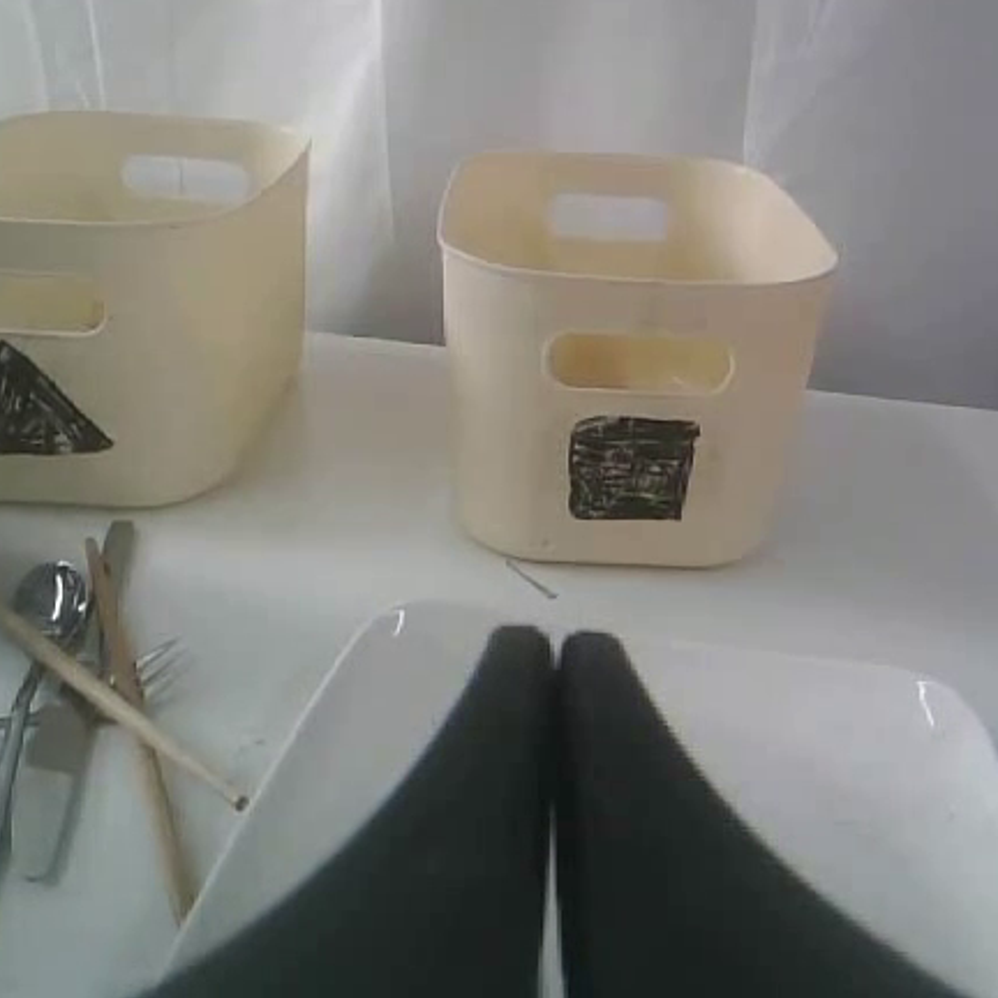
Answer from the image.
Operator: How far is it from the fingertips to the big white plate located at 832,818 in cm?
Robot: 31.5 centimeters
